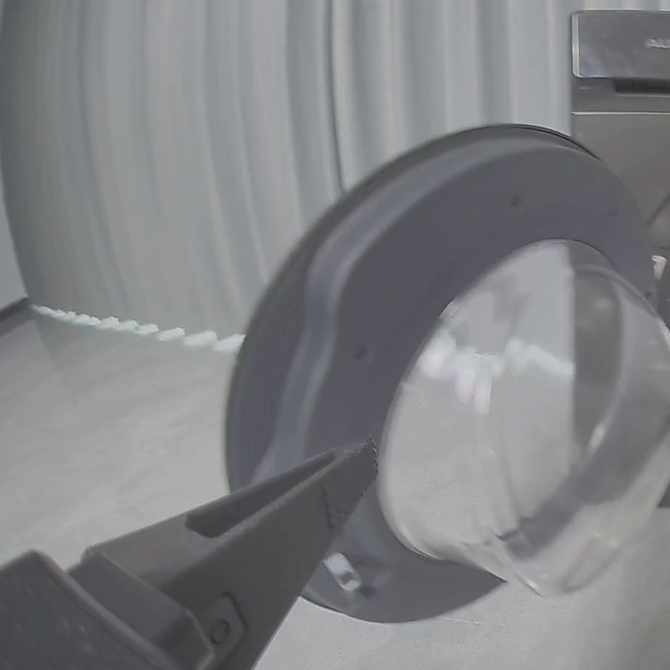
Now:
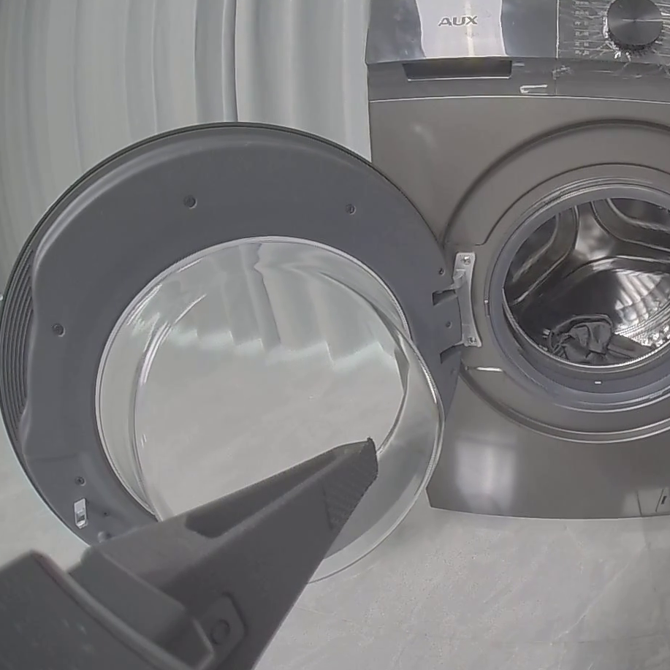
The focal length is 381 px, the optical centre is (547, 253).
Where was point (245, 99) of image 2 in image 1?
[344, 108]
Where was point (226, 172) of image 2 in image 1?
[544, 172]
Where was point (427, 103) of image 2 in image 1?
[633, 116]
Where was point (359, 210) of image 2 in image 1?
[619, 214]
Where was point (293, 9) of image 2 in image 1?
[394, 19]
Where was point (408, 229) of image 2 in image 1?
[640, 233]
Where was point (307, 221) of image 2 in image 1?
[589, 224]
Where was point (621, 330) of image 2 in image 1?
out of view
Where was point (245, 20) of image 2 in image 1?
[343, 29]
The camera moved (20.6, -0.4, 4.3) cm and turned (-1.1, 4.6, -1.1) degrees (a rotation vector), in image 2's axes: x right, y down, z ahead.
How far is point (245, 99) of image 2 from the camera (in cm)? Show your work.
Match in image 1: (344, 108)
Lens distortion: too large to triangulate
Depth by eye ≈ 81.9 cm
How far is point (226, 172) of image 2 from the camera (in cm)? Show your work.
Match in image 1: (544, 172)
Lens distortion: too large to triangulate
Depth by eye ≈ 21.9 cm
